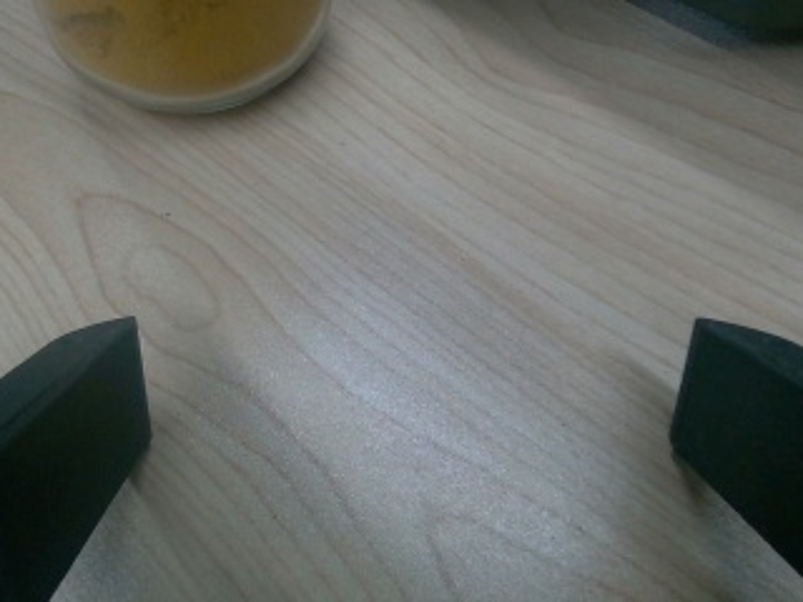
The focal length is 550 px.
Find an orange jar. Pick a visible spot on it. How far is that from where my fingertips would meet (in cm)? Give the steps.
Where the fingertips would meet: pixel (403, 333), depth ≈ 11.2 cm
Orange jar: pixel (186, 56), depth ≈ 10.1 cm
Forward = object depth - fingertip depth = 10.1 - 11.2 = -1.1 cm
Right of the fingertips ≈ -4.1 cm
Down from the fingertips ≈ -5.2 cm
Total distance = sqrt(forward^2 + right^2 + down^2) = sqrt((-1.1)^2 + (-4.1)^2 + (-5.2)^2) = 6.7 cm
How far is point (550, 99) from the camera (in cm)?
12.0
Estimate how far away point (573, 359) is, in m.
0.092
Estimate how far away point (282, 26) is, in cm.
10.5
